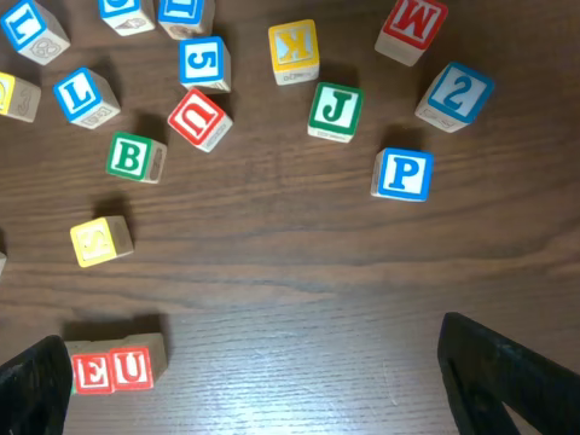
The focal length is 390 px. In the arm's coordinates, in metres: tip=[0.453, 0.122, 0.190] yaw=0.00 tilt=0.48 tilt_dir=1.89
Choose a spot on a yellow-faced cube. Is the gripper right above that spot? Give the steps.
Yellow-faced cube: at (102, 239)
Spot straight below the gripper: (286, 270)
Gap right in the picture ≈ -0.129 m
Gap up in the picture ≈ 0.022 m
Picture right, in the arm's axes = (cos(yaw), sin(yaw)) = (cos(0.00), sin(0.00)) = (1.000, 0.000)
Picture up, in the arm's axes = (-sin(yaw), cos(yaw)) = (0.000, 1.000)
Move = gap right × picture right + gap up × picture up = -0.129 × (1.000, 0.000) + 0.022 × (0.000, 1.000) = (-0.129, 0.022) m
Target = tip + move = (0.453, 0.122) + (-0.129, 0.022) = (0.324, 0.144) m
Distance to move = √((-0.129)² + 0.022²) = 0.131 m
Lined up (within 0.02 m)? 0.131 ≥ 0.02, so no
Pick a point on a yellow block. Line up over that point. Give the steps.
Yellow block: at (291, 36)
Spot straight below the gripper: (286, 270)
Gap right in the picture ≈ 0.006 m
Gap up in the picture ≈ 0.155 m
Picture right, in the arm's axes = (cos(yaw), sin(yaw)) = (cos(0.00), sin(0.00)) = (1.000, 0.000)
Picture up, in the arm's axes = (-sin(yaw), cos(yaw)) = (0.000, 1.000)
Move = gap right × picture right + gap up × picture up = 0.006 × (1.000, 0.000) + 0.155 × (0.000, 1.000) = (0.006, 0.155) m
Target = tip + move = (0.453, 0.122) + (0.006, 0.155) = (0.459, 0.277) m
Distance to move = √(0.006² + 0.155²) = 0.155 m
Lined up already (within 0.02 m)? 0.155 ≥ 0.02, so no
